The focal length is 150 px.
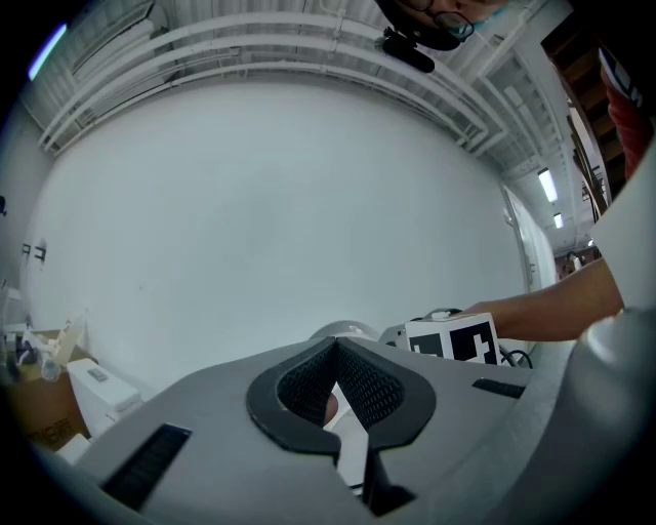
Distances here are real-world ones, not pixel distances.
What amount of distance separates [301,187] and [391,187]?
40.8 centimetres

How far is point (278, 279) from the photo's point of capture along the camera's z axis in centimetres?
45.2

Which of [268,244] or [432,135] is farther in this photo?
[432,135]

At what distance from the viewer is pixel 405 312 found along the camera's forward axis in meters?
0.524

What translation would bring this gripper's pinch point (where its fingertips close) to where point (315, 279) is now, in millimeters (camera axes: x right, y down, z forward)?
(-59, 3, 368)

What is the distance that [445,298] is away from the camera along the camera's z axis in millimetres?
588

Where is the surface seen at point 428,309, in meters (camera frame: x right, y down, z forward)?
(0.394, 0.194, 0.552)

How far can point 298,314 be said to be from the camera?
44.1 centimetres

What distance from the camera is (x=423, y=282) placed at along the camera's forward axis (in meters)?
0.576

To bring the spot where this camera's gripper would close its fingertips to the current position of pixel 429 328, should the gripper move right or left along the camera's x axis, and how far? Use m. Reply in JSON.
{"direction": "right", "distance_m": 0.079}

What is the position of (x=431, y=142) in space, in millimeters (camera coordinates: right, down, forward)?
(779, -936, 909)

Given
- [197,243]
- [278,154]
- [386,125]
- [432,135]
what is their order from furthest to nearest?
[432,135] → [386,125] → [278,154] → [197,243]

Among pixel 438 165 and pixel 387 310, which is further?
pixel 438 165

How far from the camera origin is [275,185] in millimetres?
521

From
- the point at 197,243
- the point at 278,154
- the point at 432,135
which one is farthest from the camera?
the point at 432,135

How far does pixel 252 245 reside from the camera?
0.457m

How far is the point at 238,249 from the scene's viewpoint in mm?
443

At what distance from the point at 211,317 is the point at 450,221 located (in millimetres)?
1133

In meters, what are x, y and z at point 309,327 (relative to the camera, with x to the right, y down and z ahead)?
(-0.067, 0.198, 0.439)

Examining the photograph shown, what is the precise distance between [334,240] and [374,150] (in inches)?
22.94

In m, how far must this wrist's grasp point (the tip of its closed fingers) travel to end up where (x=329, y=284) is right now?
0.375

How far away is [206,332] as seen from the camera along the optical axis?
0.367 metres

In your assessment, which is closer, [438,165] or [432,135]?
[438,165]

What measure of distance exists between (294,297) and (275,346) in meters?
0.155

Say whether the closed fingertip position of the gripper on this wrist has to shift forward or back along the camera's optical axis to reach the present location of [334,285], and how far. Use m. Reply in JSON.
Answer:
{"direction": "forward", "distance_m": 0.377}

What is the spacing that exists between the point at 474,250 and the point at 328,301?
912mm

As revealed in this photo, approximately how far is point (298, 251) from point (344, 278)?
172 mm
